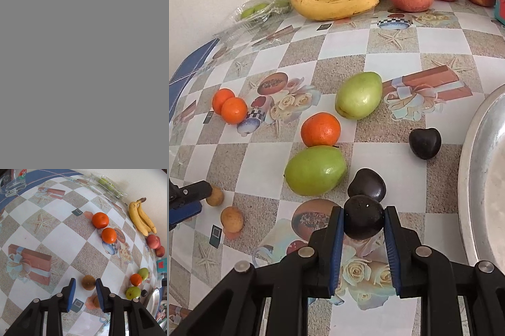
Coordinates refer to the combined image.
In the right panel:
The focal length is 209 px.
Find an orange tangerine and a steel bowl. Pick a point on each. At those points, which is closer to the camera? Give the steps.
Orange tangerine: at (320, 128), depth ≈ 17.1 cm
Steel bowl: at (471, 142), depth ≈ 13.4 cm
Compare the depths: 13.4 < 17.1
Closer to the camera: steel bowl
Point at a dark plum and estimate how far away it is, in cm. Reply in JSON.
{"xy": [364, 215], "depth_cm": 11.1}
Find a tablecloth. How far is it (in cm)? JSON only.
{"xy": [444, 50], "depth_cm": 21.3}
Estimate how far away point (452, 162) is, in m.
0.16
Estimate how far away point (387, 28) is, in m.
0.25
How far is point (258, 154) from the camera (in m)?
0.21
